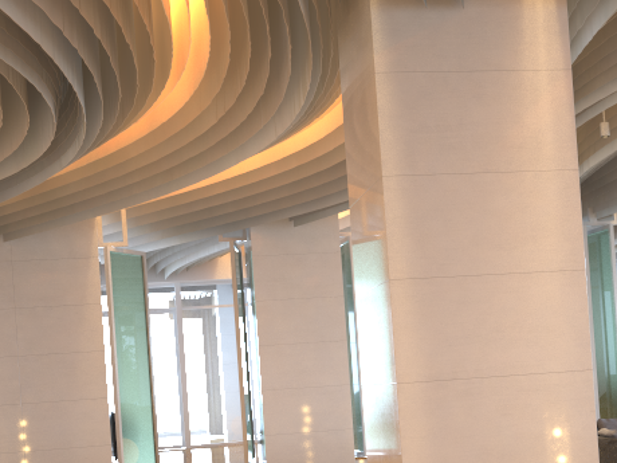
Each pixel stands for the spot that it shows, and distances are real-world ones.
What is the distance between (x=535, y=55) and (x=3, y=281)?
35.4ft

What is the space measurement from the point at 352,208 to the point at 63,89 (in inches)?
140

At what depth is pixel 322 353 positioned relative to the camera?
1666 centimetres

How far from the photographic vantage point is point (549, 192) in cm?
735

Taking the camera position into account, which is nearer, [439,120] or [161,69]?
[439,120]

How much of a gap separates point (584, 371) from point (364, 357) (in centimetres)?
161

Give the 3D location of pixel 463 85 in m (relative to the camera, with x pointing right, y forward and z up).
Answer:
(0.95, 7.37, 0.89)

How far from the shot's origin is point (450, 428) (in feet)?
23.2

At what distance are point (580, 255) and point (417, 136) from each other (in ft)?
4.09

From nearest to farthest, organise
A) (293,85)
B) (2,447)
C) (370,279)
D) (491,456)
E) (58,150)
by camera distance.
(491,456) → (370,279) → (293,85) → (58,150) → (2,447)

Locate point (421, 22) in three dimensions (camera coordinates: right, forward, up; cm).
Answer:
(69, 739, 126)

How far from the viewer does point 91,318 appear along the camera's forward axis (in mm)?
16632

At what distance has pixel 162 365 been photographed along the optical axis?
78.6 feet

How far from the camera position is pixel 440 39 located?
739 cm

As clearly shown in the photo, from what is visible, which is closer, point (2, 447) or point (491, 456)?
point (491, 456)

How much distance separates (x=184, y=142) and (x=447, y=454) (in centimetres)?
594

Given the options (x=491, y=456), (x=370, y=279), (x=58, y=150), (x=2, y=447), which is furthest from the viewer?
(x=2, y=447)

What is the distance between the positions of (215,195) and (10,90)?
514cm

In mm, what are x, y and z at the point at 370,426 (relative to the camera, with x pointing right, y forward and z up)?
(421, 8006, -1319)

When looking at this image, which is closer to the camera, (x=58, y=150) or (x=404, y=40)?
(x=404, y=40)

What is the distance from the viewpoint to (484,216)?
7275 millimetres

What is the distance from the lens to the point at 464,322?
717cm

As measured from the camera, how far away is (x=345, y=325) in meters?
16.8
